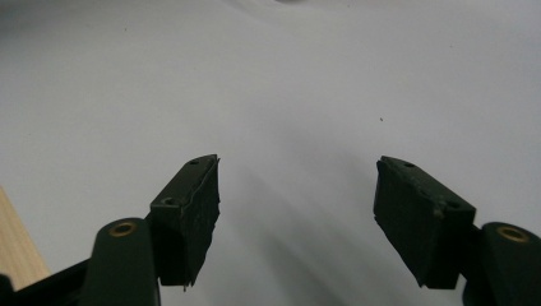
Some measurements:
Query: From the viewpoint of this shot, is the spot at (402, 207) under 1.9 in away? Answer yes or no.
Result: No.
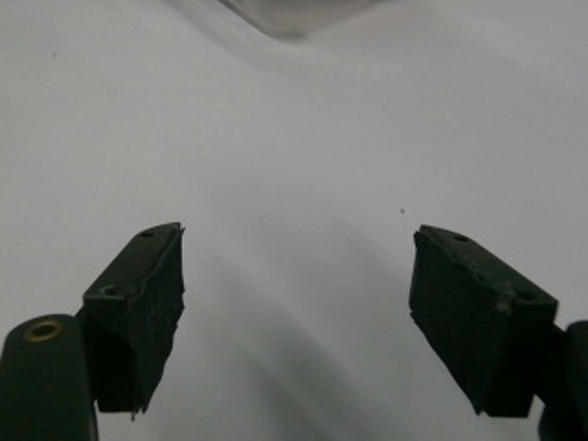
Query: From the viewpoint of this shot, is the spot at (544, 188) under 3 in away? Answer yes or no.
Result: No.
